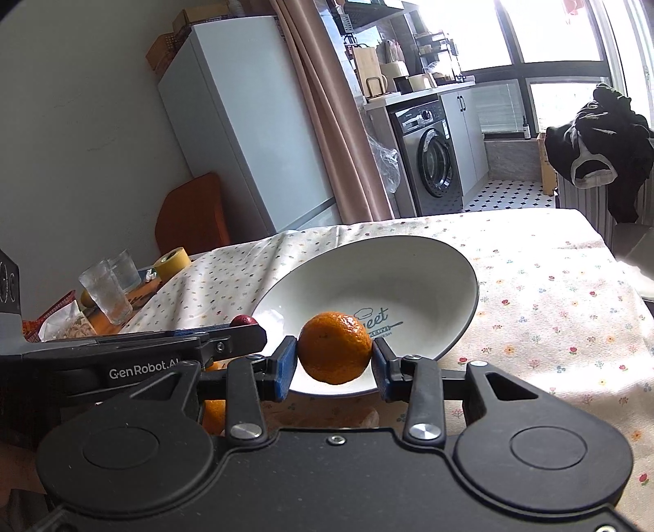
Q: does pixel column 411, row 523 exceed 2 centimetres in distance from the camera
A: yes
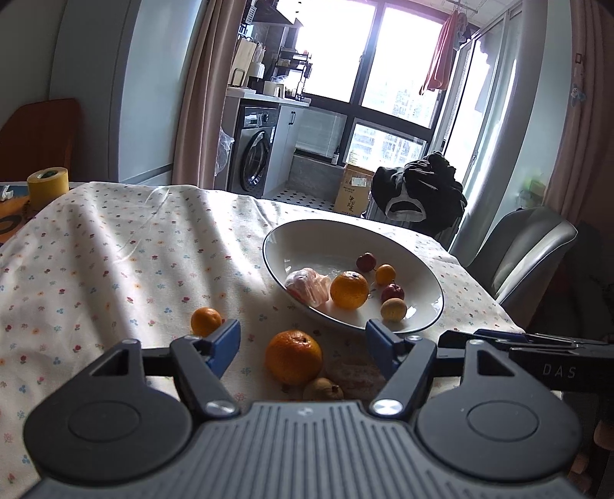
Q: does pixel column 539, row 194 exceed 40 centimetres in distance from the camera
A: yes
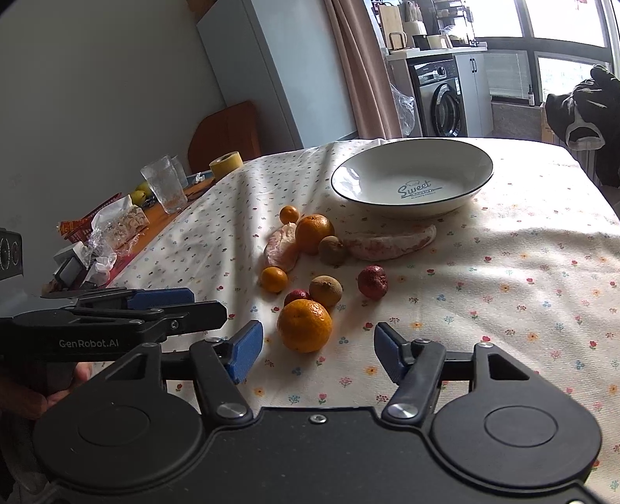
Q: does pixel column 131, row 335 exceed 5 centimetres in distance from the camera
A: yes
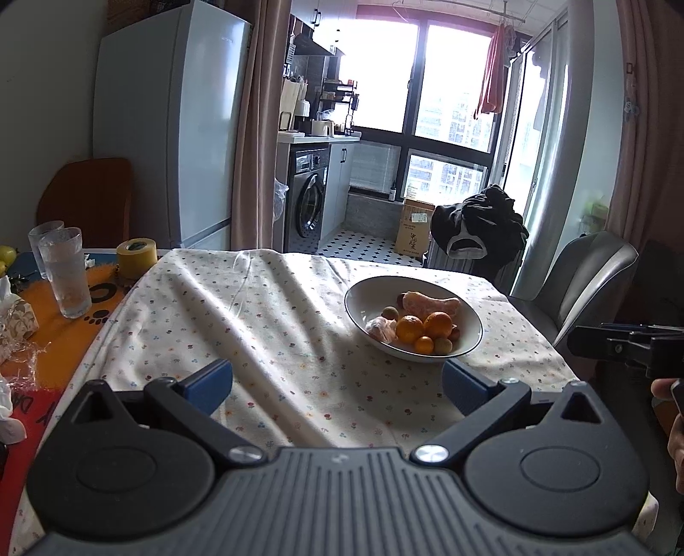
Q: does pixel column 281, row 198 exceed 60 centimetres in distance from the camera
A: yes
